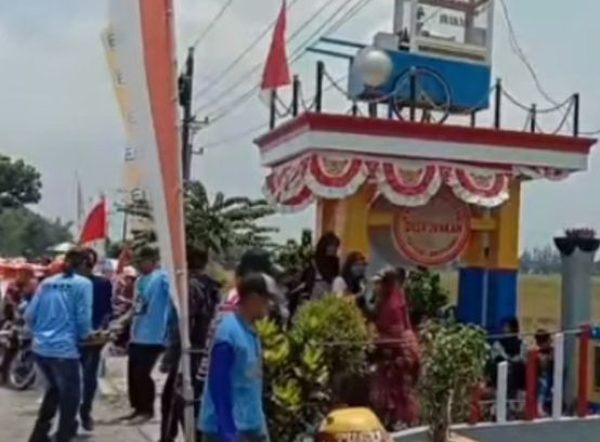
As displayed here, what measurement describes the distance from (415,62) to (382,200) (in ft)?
6.42

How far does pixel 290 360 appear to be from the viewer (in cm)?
730

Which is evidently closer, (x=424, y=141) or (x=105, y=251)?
(x=424, y=141)

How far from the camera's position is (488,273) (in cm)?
1338

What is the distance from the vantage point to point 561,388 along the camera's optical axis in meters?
10.4

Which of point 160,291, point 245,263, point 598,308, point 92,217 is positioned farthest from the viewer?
point 92,217

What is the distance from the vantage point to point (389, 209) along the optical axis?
1281 centimetres

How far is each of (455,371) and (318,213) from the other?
5102 mm

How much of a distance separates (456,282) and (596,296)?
6.70 feet

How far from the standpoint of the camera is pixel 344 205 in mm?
12468

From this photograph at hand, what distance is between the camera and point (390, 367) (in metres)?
8.87

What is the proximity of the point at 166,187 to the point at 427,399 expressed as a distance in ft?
9.40

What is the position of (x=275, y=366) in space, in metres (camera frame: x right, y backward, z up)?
(-0.17, -7.21, -1.00)

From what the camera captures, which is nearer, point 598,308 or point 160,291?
point 160,291

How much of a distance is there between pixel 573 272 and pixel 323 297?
469 cm

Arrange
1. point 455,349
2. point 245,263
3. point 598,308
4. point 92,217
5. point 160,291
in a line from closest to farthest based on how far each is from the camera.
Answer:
point 245,263 → point 455,349 → point 160,291 → point 598,308 → point 92,217

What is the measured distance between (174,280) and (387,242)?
6.15 metres

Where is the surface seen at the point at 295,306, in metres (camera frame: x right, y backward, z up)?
(-0.05, -10.39, -0.84)

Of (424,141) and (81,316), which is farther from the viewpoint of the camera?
(424,141)

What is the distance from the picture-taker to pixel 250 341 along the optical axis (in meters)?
5.41

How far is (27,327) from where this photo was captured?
33.5 feet

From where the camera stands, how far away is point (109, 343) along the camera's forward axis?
11.4 metres

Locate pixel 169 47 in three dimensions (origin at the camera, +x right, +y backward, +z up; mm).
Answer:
(-888, -7092, 1183)
